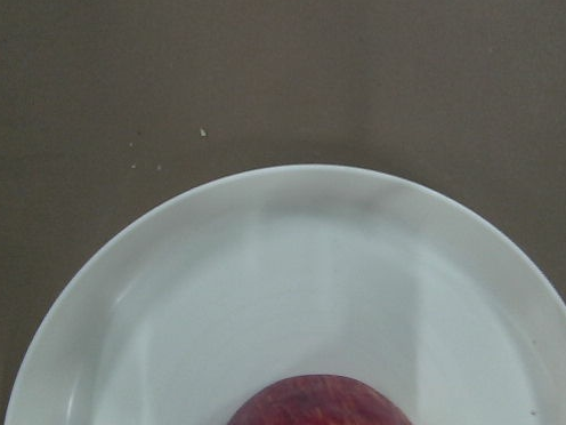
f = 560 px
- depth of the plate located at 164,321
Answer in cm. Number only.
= 19.9
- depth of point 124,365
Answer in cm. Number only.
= 19.9
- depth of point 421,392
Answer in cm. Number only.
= 19.2
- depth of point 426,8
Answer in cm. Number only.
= 20.6
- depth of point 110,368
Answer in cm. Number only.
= 19.9
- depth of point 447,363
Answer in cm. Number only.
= 19.2
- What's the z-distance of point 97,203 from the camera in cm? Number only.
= 20.8
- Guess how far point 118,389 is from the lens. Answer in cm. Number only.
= 19.9
